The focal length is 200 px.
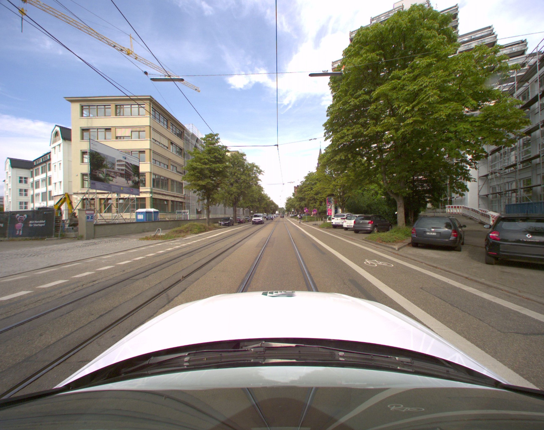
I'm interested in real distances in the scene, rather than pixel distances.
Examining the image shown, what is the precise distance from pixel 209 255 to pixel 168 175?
37.7 metres

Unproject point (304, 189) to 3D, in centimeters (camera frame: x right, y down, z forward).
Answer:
(613, -519, 4402)

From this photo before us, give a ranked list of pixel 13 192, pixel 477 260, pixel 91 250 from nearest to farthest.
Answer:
pixel 477 260
pixel 91 250
pixel 13 192

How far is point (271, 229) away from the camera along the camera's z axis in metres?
21.8

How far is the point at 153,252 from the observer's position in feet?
29.3

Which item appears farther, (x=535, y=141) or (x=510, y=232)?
(x=535, y=141)

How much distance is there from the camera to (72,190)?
1342 inches

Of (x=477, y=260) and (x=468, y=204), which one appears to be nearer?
(x=477, y=260)

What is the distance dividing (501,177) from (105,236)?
3233cm

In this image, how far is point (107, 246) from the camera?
36.5ft

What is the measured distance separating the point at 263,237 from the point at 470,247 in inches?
419

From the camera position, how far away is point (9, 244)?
1151 centimetres

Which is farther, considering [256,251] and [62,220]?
[62,220]

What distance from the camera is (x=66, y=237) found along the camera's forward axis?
1314cm

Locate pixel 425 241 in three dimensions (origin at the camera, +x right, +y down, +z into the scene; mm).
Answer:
(6203, 1132, 8458)

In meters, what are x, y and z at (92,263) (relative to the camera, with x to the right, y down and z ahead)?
(-6.26, 1.67, 6.97)

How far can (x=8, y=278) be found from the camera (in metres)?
5.55

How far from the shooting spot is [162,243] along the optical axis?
1217cm

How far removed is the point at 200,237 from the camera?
50.6ft

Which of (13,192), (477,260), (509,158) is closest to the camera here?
(477,260)

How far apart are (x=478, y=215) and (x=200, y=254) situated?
79.3ft

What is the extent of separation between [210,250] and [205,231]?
40.8ft

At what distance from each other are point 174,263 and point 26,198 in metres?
97.5
